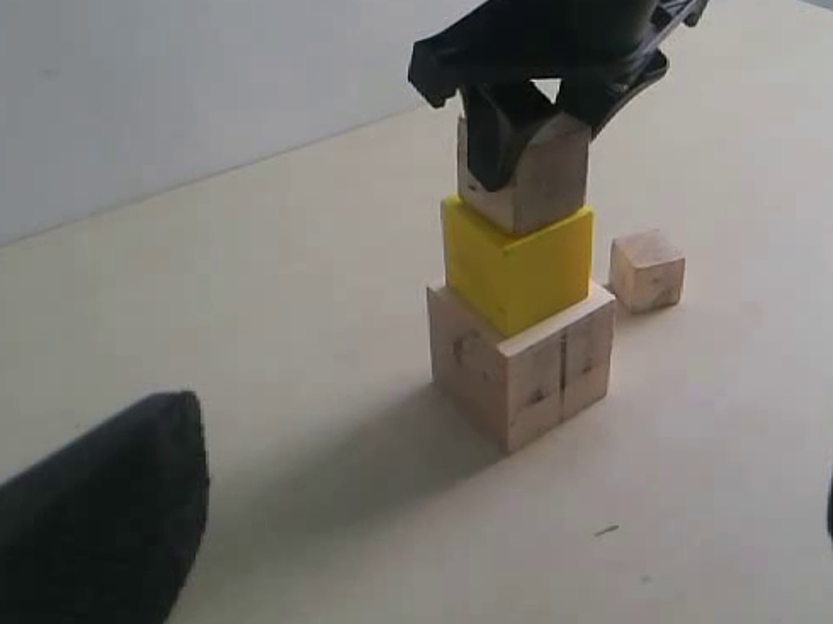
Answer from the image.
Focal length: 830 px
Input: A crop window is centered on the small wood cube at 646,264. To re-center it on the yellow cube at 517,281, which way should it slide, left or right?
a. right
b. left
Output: b. left
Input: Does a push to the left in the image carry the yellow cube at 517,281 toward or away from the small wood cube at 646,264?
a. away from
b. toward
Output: a. away from
